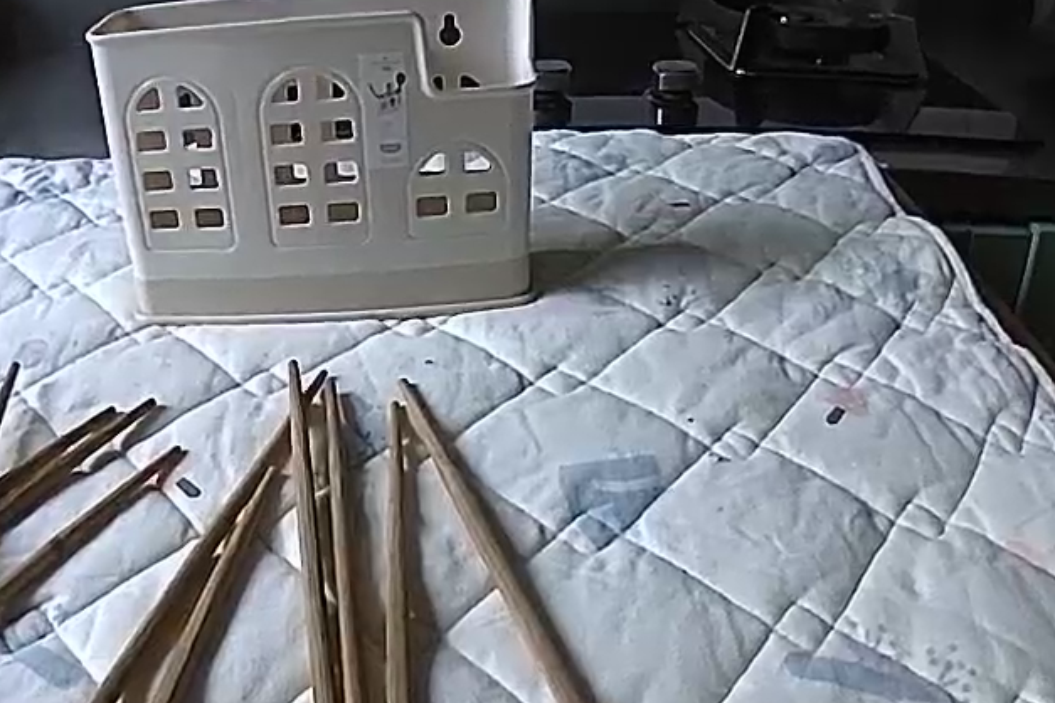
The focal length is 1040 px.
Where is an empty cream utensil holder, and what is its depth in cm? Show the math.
Position in the image: (318, 172)
Opposite edges: (117, 170), (530, 142)
Apparent span = √((530 − 117)² + (170 − 142)²) = 414 px
Real span ≈ 18.8 cm
Distance from the camera = focal length × real span / apparent span = 1040 × 18.8 / 414 = 47.2 cm
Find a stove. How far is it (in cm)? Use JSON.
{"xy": [798, 46], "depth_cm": 88.5}
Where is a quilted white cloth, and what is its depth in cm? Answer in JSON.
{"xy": [798, 634], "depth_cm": 30.9}
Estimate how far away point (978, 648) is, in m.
0.295
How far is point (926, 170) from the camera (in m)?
0.716
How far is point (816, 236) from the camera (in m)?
0.546
